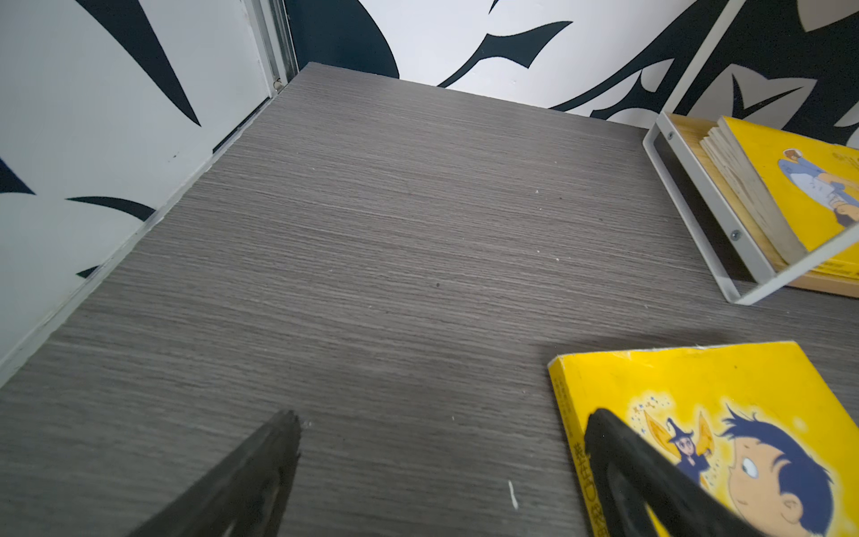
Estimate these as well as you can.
the yellow cartoon book @ [792, 176] left/right from fingers: right: 11.0 inches
the yellow cartoon book @ [792, 176] z distance from camera: 9.3 inches
the yellow cartoon book @ [792, 176] vertical alignment error from the gripper's centerline, hand camera: up: 1.4 inches
